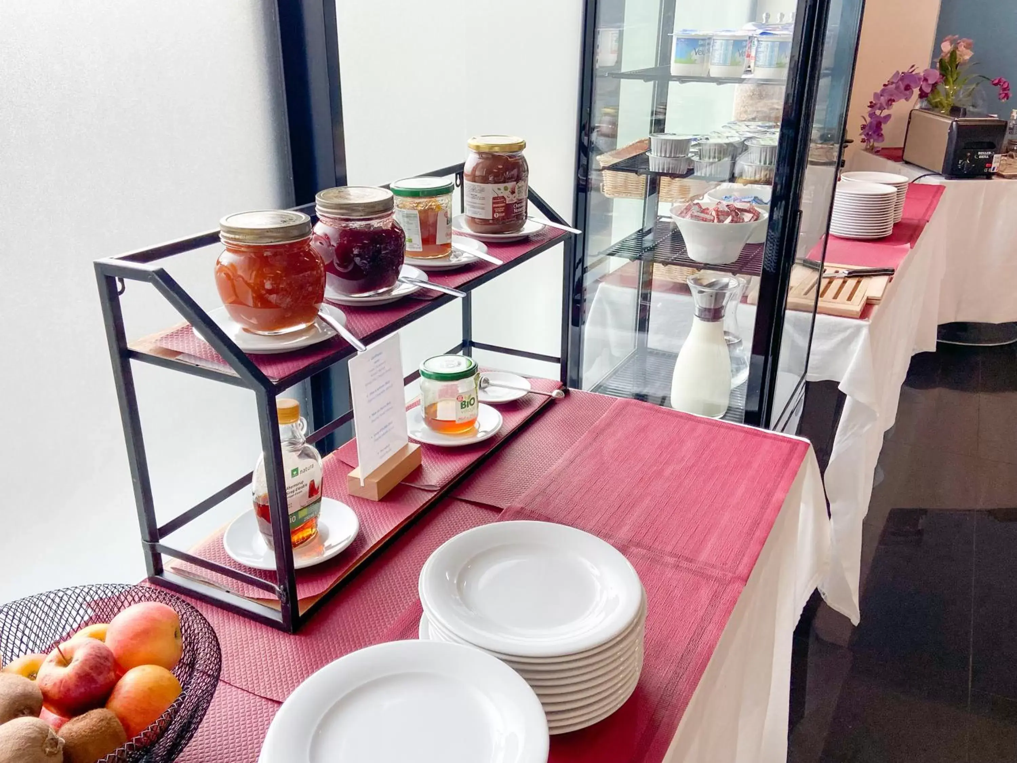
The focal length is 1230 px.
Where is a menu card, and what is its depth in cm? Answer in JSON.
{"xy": [378, 403], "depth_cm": 148.1}
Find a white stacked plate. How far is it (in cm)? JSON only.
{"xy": [543, 613], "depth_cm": 123.2}
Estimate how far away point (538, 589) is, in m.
1.264
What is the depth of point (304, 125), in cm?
177.0
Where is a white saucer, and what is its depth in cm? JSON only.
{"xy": [277, 339], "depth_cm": 122.2}
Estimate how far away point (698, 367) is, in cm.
201.8
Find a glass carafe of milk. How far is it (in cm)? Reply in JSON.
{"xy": [705, 350], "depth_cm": 200.2}
